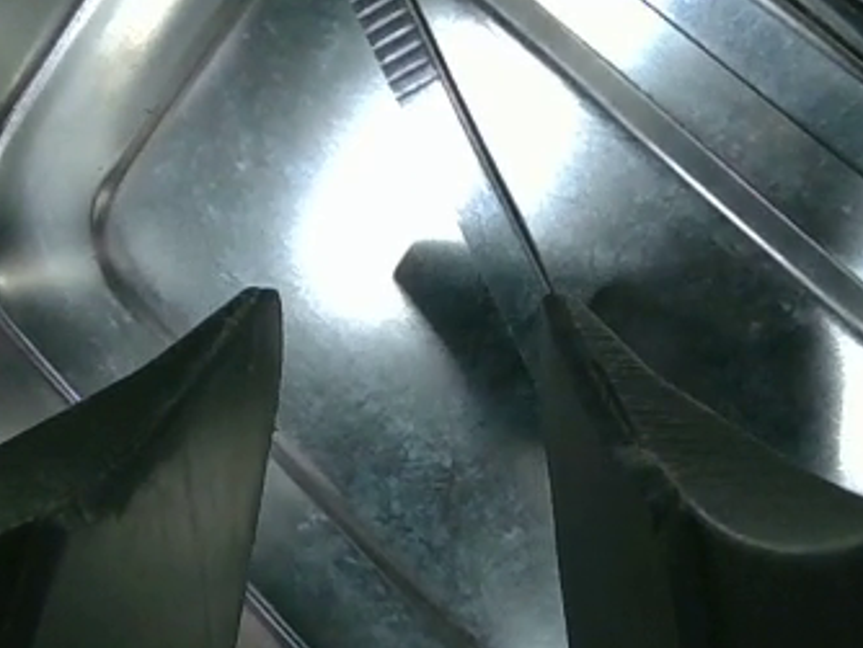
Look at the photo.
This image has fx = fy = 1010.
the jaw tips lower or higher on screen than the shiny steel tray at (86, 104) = lower
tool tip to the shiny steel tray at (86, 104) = 8.5 cm
